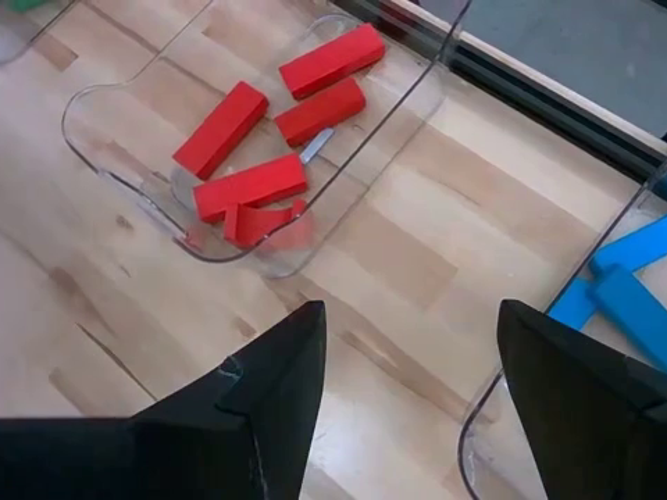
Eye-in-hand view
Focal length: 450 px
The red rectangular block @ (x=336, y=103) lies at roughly 0.374 metres from the camera.
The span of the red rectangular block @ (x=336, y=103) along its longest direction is 0.075 metres.
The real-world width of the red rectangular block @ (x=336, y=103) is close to 0.031 metres.
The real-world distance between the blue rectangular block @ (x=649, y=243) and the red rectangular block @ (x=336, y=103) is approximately 0.262 metres.
